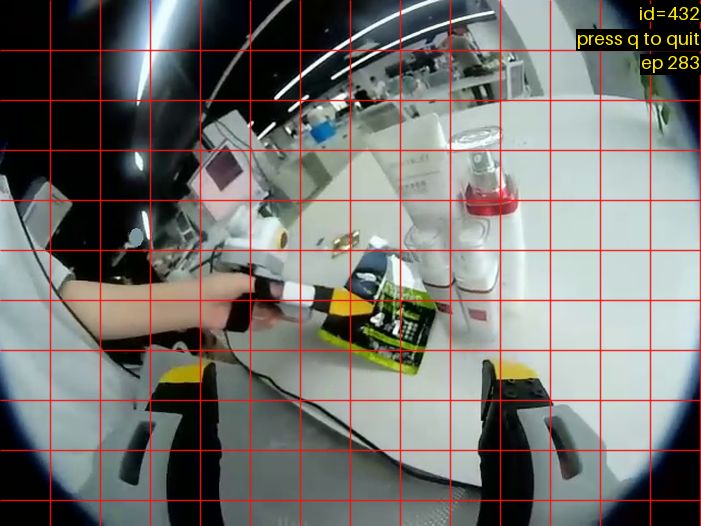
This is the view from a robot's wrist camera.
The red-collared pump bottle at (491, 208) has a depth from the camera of 12.2 cm.
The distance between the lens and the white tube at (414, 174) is 15.0 cm.
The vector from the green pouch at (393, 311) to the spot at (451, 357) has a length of 8.2 cm.
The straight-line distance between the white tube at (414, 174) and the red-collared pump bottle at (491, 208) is 5.8 cm.
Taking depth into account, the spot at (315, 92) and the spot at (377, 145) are 497.1 cm apart.
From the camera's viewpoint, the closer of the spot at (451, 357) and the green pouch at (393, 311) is the spot at (451, 357).
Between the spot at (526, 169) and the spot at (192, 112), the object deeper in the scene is the spot at (192, 112).
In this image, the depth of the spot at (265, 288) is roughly 23.4 cm.
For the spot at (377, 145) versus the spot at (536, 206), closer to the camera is the spot at (377, 145).
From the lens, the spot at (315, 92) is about 373.1 cm away.
